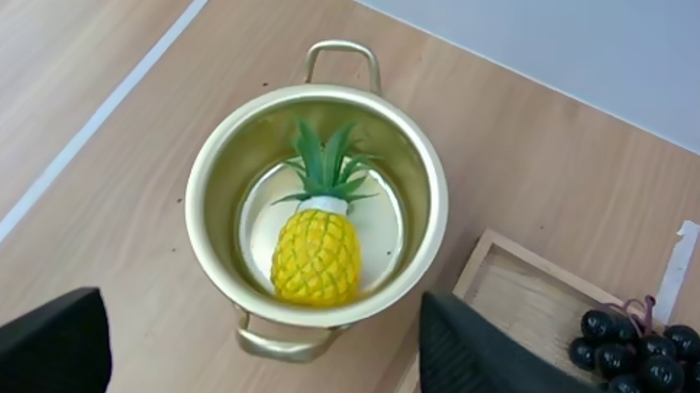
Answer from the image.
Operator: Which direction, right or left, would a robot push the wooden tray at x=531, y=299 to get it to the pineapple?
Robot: left
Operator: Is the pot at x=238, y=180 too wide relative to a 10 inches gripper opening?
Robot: nope
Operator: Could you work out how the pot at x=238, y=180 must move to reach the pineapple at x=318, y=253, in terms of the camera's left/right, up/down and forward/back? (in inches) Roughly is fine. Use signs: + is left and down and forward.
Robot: (-2, +2, -2)
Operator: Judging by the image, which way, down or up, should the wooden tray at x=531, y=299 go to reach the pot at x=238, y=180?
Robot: up
